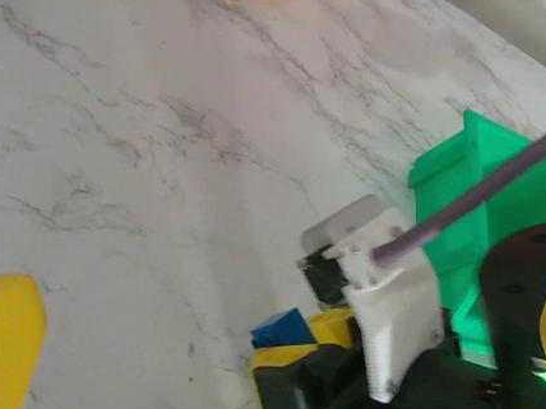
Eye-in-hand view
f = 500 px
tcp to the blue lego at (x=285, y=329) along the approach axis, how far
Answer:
13.1 cm
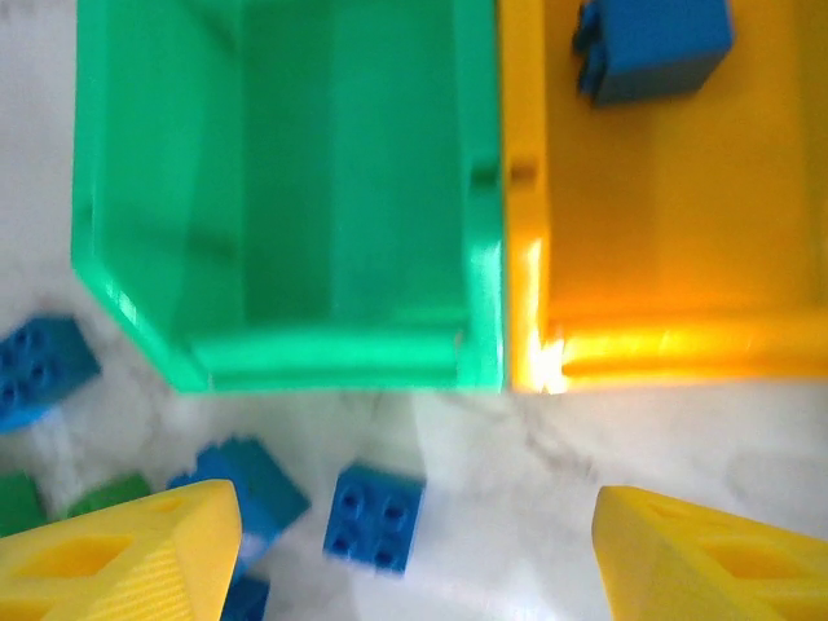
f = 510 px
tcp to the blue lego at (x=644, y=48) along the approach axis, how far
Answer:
11.5 cm
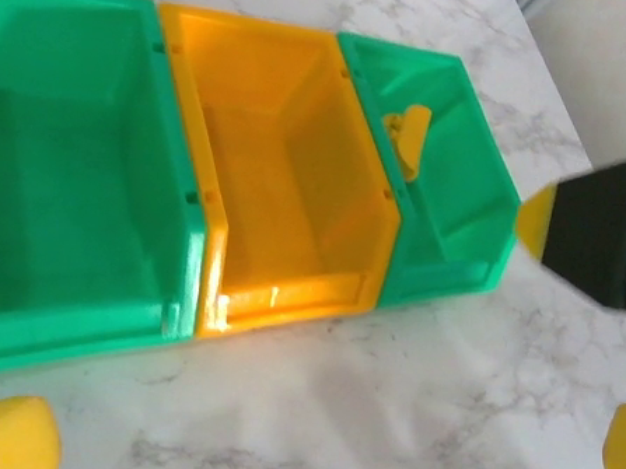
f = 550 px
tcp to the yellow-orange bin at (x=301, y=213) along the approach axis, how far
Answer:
28.5 cm
